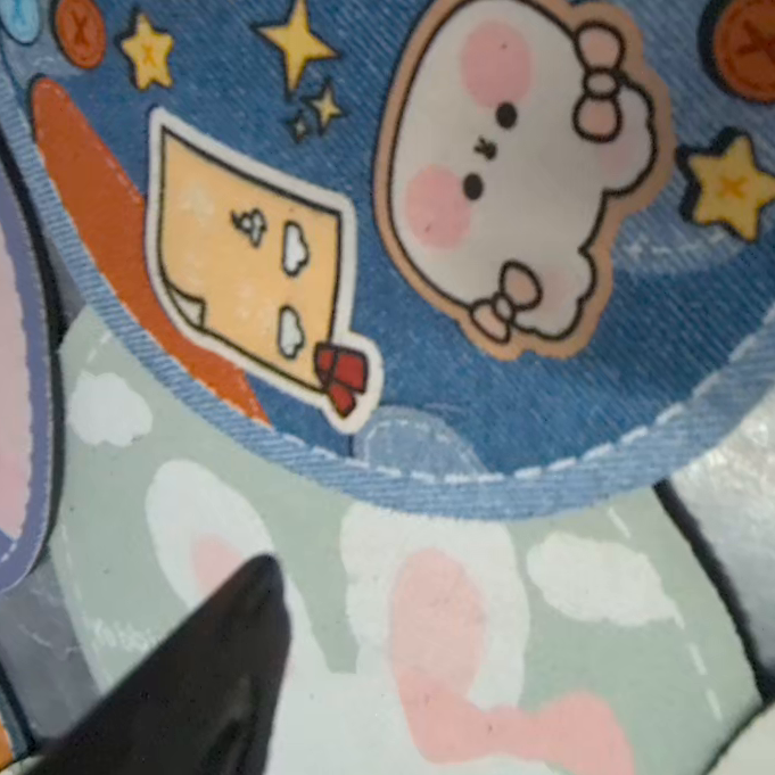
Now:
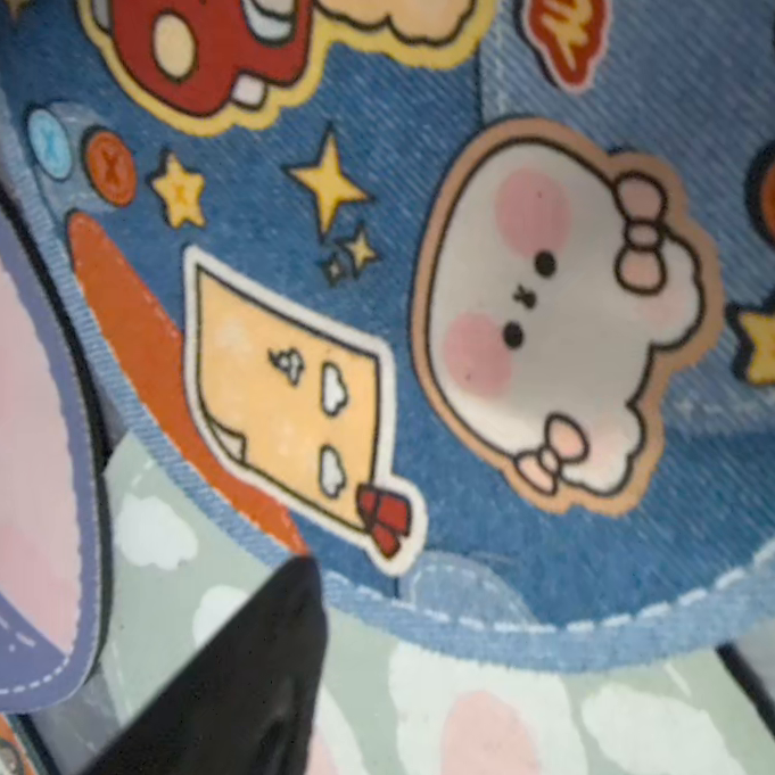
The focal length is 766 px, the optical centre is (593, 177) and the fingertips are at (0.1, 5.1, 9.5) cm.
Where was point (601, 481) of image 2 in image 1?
[551, 326]
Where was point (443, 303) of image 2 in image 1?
[405, 157]
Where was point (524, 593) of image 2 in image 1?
[474, 443]
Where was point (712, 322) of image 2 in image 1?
[663, 166]
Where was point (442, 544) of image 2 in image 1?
[396, 398]
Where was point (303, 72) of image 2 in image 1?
out of view
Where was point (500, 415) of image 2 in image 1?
[457, 266]
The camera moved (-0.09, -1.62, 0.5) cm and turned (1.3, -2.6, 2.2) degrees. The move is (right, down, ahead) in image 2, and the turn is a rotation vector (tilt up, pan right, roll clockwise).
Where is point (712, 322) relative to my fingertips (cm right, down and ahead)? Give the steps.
Match in image 1: (663, 166)
Lens distortion: small
Without the rotation = (663, 166) rotated by (-1.3, 2.6, -2.2) degrees = (698, 180)
Disparity in y = 180 - 322 = -142 px
Pixels from centre = 180 - 177 = 3 px
Depth = (focal length * move down - pixels from centre * move ahead) / disparity = (766 * (-1.62) - 3 * 0.5) / (-142) = (-1240.92 - 1.5) / (-142) = -1242.42 / (-142) = 8.7 cm
Right of the camera ≈ 1.4 cm
Down from the camera ≈ 1.5 cm
From the fingertips = (right, down, depth) - fingertips = (1.4, 1.5, 8.7) - (0.1, 5.1, 9.5) = (1.3, -3.6, -0.8) cm
Would closing now pinch that exact spot? no
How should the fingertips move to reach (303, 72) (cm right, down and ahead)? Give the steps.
Match in image 1: out of view, so can't triangulate
Depth ≈ 11.4 cm
Right of the camera = (x - centre x) * depth / focal length = (303 - 593) * 11.4 / 766 = -4.3 cm
Down from the camera = (y - centre y) * depth / focal length = (72 - 177) * 11.4 / 766 = -1.6 cm
From the fingertips = (right, down, depth) - fingertips = (-4.3, -1.6, 11.4) - (0.1, 5.1, 9.5) = (-4.4, -6.7, 1.9) cm
Would closing now pinch that exact spot? no
